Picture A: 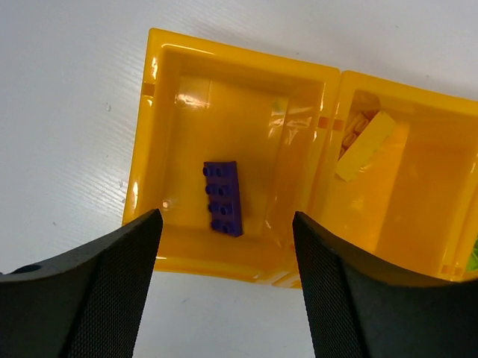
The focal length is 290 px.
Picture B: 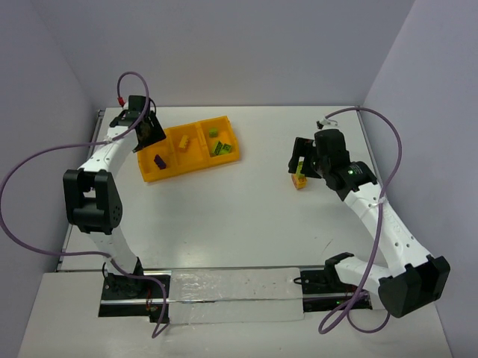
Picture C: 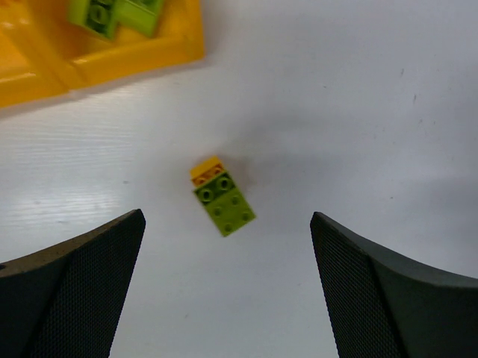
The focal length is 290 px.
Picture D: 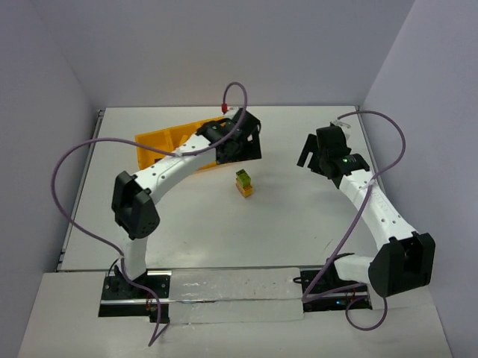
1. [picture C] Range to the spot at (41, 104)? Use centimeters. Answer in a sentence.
I'd estimate 27.1 centimetres.
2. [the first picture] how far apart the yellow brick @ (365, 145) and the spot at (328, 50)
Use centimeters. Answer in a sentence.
They're about 9.0 centimetres apart.
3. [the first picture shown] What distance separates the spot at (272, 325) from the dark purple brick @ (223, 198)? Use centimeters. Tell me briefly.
roughly 15.4 centimetres
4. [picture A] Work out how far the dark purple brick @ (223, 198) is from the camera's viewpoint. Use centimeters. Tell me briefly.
Looks like 24.8 centimetres.
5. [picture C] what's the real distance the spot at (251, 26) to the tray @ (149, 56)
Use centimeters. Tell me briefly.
Straight line: 11.0 centimetres.
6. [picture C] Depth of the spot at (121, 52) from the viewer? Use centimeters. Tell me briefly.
Around 23.0 centimetres.
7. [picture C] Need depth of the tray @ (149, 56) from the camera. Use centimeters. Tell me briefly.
24.3 centimetres or so.
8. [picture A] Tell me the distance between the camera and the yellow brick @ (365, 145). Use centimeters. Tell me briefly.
Estimated at 23.7 centimetres.
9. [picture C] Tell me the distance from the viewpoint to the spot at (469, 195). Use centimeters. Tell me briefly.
Roughly 38.7 centimetres from the viewpoint.
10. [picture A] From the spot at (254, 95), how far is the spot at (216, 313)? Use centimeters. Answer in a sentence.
The distance is about 21.5 centimetres.
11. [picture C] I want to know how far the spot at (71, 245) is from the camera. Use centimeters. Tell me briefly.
Depth: 9.6 centimetres.
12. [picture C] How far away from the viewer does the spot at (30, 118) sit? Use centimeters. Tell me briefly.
Somewhere near 27.2 centimetres.
